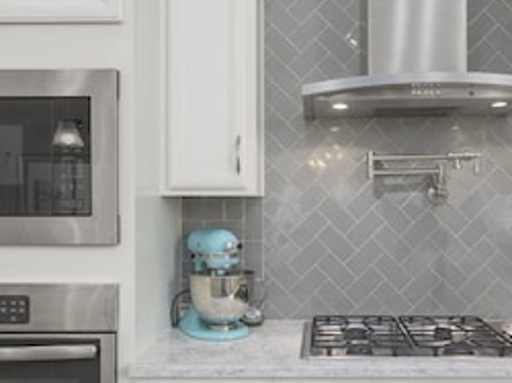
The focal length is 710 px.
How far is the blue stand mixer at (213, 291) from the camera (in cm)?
228.5
